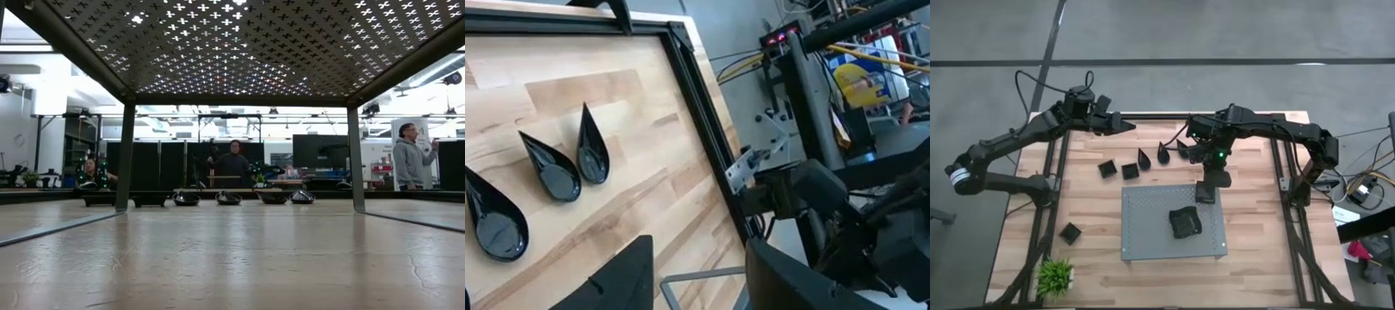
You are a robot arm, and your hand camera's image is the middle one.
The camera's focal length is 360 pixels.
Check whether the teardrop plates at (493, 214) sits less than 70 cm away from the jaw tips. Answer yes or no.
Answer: Yes.
